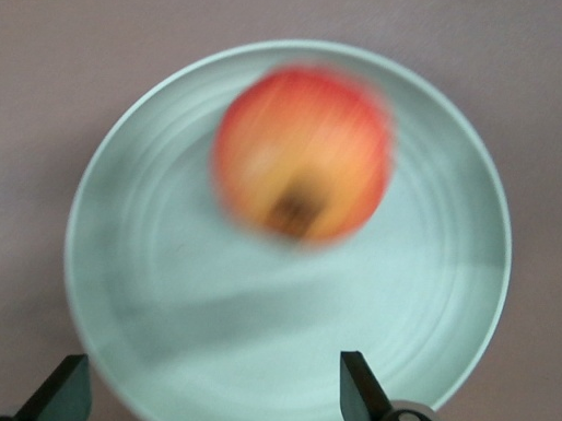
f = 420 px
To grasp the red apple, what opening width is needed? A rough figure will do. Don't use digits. Seventy millimetres
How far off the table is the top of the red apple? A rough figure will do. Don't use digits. Seventy-three millimetres
